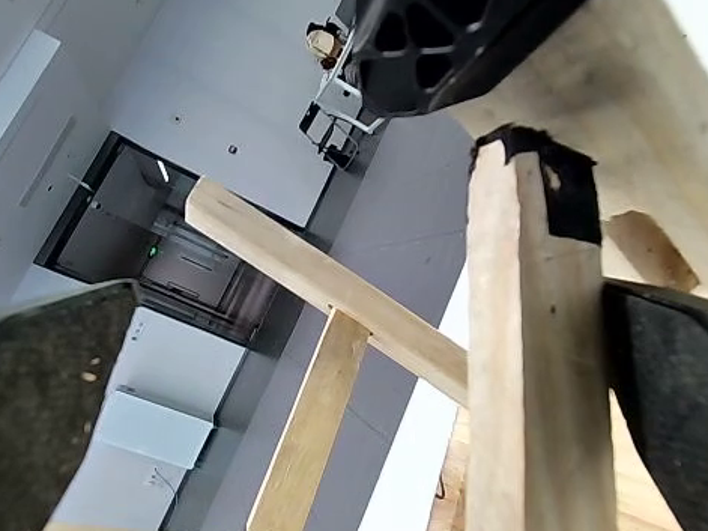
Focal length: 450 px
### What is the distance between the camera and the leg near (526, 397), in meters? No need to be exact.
The depth is 0.07 m.

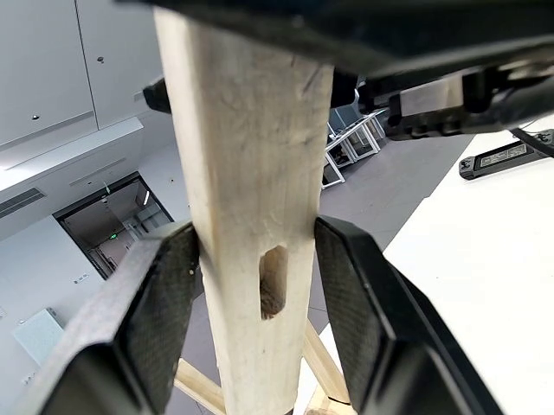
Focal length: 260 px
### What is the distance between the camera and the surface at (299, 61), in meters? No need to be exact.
The depth is 0.07 m.

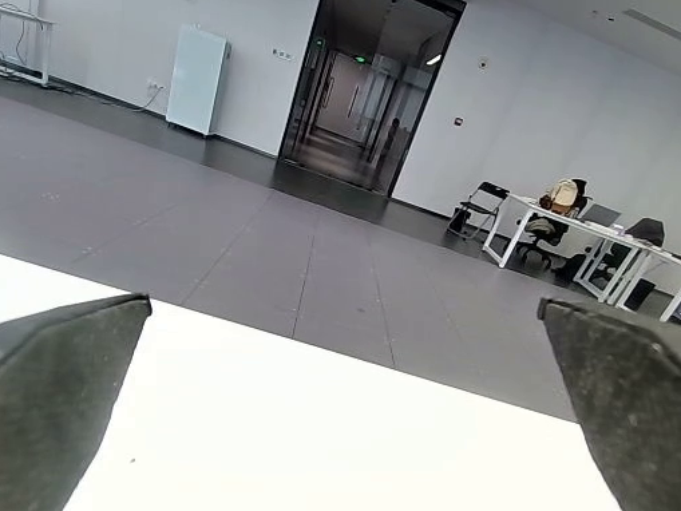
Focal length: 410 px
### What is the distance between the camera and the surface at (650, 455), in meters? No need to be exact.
The depth is 0.06 m.

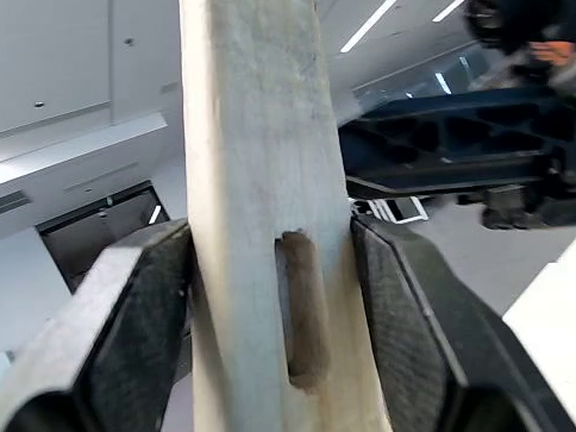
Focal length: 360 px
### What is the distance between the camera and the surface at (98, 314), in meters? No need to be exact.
The depth is 0.06 m.

